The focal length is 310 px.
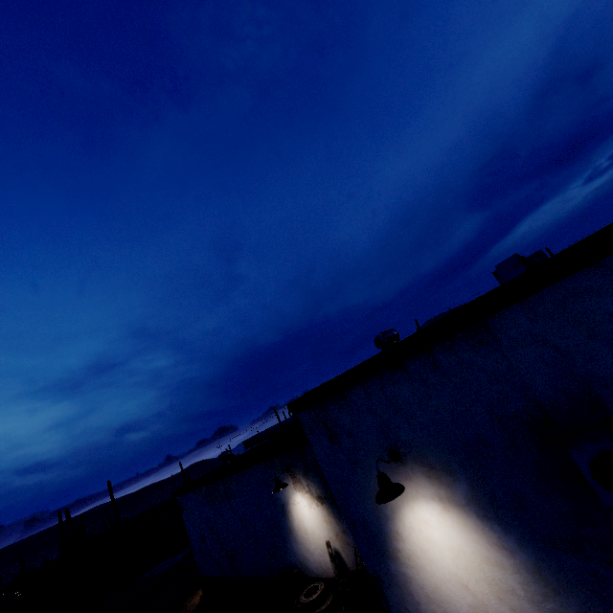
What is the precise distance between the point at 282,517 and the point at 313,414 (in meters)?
5.36

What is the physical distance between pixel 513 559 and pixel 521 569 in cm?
11

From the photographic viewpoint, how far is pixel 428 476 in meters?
4.39

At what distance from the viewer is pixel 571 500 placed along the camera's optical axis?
3367mm

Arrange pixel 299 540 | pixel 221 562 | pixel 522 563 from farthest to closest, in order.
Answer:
pixel 221 562 → pixel 299 540 → pixel 522 563

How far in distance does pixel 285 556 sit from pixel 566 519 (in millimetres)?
8233

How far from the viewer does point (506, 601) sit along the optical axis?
3863mm

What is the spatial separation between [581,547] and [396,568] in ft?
8.71

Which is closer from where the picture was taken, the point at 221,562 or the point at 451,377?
the point at 451,377

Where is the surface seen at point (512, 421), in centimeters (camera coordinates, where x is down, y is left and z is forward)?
(138, -247, 367)

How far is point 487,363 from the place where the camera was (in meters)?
3.79

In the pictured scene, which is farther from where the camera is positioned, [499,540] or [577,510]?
[499,540]

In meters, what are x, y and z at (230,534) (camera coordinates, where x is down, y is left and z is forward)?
(8.08, 2.69, 10.84)

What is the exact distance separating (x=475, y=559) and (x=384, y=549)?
1.44 metres

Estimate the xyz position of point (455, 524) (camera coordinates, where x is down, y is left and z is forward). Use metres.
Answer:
(2.98, -2.04, 4.20)

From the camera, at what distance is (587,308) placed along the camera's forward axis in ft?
10.4

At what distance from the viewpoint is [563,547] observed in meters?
3.44

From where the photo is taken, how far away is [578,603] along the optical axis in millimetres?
3393

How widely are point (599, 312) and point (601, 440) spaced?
48.6 inches

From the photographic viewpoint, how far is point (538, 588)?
11.9ft

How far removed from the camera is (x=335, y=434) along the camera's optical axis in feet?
17.8

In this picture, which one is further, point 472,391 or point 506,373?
point 472,391

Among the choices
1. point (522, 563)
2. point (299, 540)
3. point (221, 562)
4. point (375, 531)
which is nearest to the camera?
point (522, 563)
